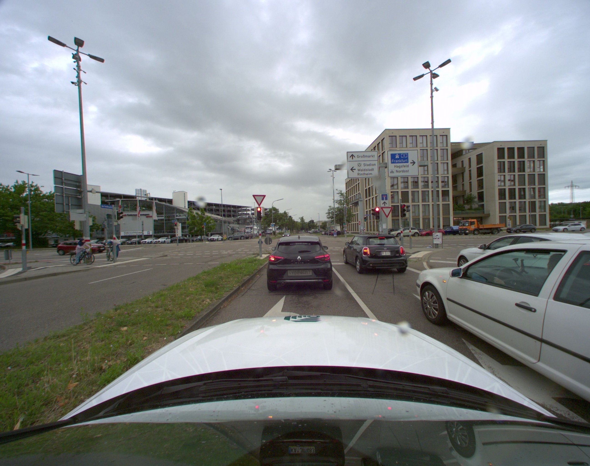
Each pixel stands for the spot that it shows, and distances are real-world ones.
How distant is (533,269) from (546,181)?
3341 inches

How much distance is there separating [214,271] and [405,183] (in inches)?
2303

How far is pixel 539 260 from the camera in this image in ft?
6.79

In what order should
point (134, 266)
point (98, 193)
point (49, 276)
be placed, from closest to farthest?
1. point (49, 276)
2. point (134, 266)
3. point (98, 193)

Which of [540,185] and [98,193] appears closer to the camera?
[98,193]

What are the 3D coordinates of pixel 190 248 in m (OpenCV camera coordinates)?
(-12.54, 1.90, 25.58)

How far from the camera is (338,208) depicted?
56816mm

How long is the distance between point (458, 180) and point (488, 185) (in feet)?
34.7

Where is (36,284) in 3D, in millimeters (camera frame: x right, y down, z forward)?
(-9074, 1810, 7615)

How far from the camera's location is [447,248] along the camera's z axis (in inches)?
671

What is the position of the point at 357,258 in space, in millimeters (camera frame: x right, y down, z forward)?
(2130, 967, 8007)

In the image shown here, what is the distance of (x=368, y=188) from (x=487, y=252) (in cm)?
7083

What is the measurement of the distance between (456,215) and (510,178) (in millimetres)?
16372

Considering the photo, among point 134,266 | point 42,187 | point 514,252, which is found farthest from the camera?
point 42,187

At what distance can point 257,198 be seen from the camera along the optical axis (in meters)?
13.8

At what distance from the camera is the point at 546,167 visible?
57.8 meters

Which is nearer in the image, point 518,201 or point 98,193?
point 98,193

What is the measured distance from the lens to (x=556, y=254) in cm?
201

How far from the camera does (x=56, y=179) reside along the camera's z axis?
14814 millimetres

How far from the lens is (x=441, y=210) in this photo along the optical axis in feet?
185

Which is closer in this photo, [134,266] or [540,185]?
[134,266]

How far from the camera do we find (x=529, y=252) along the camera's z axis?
2297 mm

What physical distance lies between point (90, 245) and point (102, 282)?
10.6 metres
